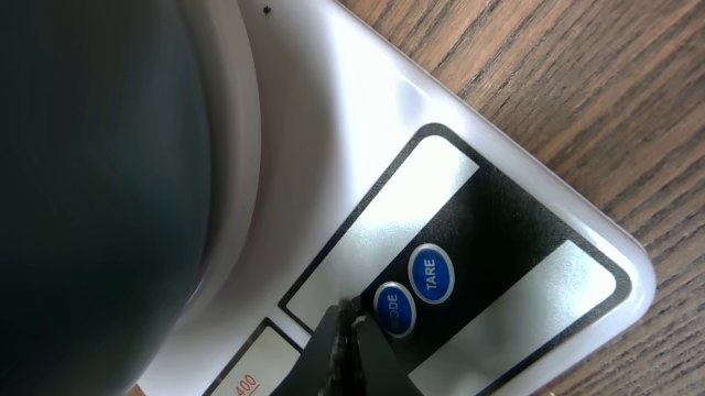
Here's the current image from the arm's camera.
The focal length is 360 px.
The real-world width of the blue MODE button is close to 0.011 m.
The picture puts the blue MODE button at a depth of 0.092 m.
